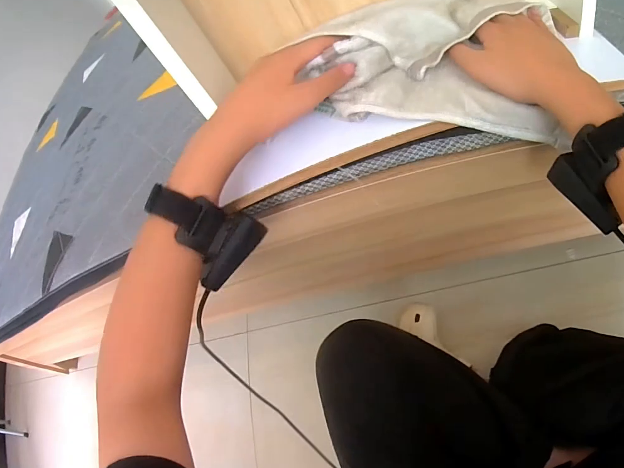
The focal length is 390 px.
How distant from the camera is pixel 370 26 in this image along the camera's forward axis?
0.296m

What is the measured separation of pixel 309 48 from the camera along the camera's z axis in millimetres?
306

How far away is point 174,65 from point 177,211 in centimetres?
12.2

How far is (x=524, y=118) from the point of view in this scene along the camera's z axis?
259 millimetres

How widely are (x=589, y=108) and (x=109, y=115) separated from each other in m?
0.812

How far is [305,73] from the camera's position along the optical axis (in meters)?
0.324

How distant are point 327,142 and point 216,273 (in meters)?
0.139

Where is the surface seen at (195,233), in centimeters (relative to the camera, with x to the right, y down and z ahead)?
(-8.5, -0.3, 27.4)

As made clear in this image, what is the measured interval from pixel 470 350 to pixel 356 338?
0.303m

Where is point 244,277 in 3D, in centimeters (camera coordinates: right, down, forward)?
(-9.6, 5.9, 54.1)

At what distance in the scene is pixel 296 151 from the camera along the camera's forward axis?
1.053 ft

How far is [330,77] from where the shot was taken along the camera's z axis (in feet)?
1.004

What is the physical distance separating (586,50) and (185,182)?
0.367 metres

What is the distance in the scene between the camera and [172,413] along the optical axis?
254mm

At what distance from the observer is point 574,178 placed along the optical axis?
23.8cm

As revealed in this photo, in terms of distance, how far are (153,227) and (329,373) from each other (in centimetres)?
29.8

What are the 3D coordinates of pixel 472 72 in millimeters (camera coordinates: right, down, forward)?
(117, -133, 269)

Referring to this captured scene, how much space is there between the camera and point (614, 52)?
25.2cm
